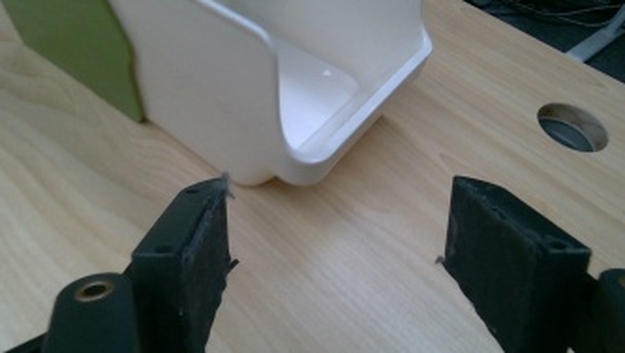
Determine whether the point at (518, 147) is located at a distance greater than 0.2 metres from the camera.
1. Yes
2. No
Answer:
1
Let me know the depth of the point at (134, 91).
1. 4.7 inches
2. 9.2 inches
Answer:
2
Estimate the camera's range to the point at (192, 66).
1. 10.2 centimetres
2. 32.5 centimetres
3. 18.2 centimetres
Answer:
3
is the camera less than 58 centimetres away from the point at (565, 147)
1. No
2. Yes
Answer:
2
